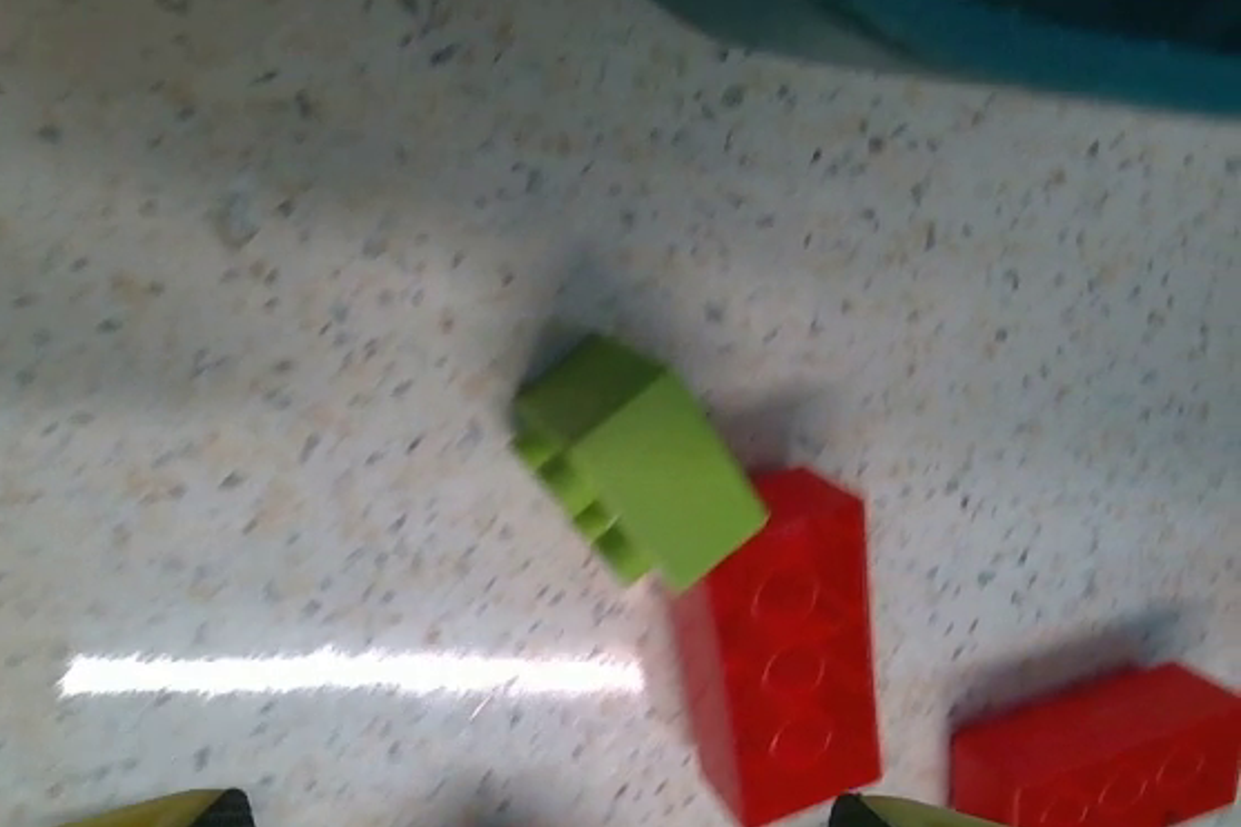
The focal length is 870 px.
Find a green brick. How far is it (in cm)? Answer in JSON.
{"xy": [620, 442], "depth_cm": 12.4}
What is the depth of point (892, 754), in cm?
20.4
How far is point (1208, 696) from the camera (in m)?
0.197
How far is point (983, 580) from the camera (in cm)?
19.3
